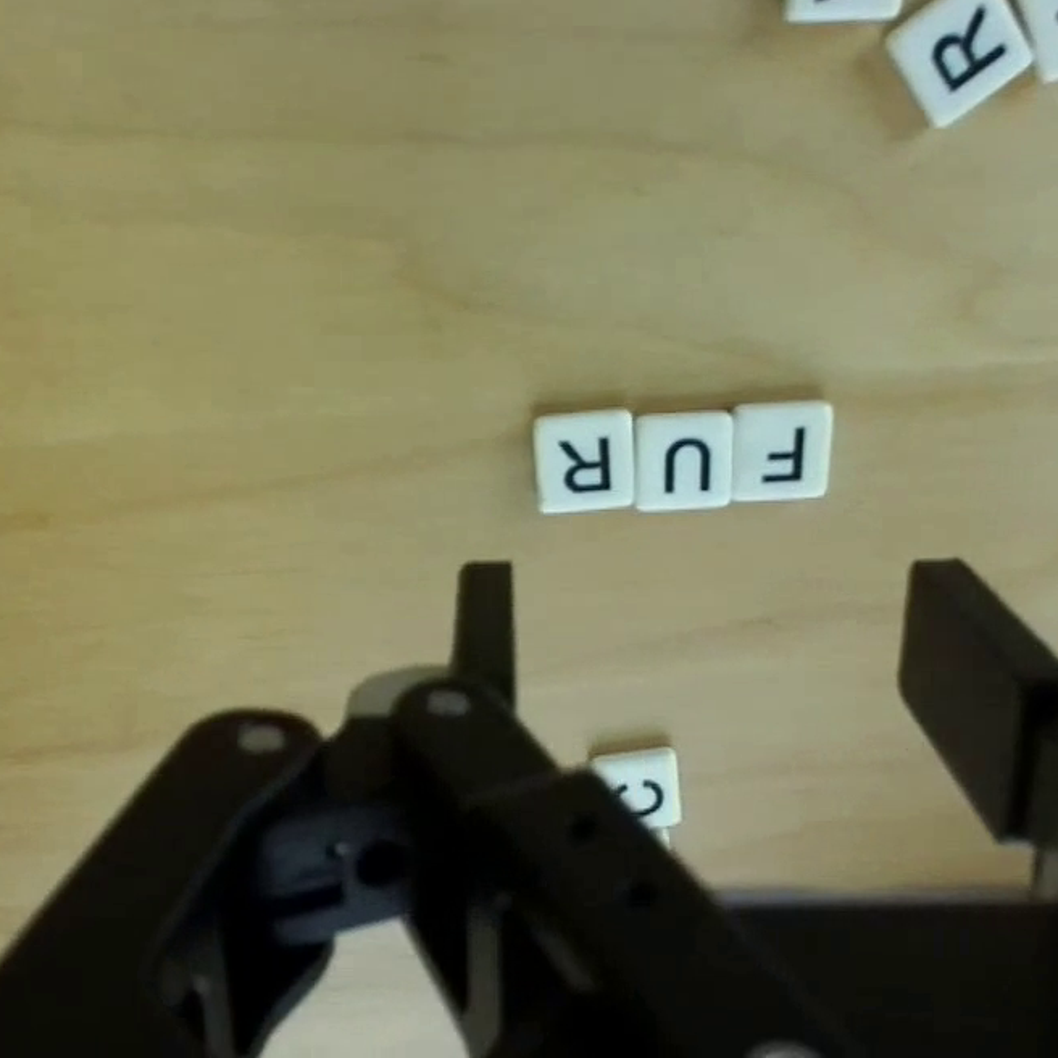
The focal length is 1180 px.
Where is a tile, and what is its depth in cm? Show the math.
Position in the image: (957, 47)
Edges: (909, 83), (1012, 15)
Span in the image = sqrt((1012 - 909)^2 + (83 - 15)^2) = 123 px
Actual span ≈ 2.0 cm
Distance from the camera = focal length * actual span / span in the image = 1180 * 2.0 / 123 = 19.2 cm
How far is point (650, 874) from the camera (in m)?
0.090
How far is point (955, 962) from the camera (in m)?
0.089
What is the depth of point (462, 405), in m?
0.222
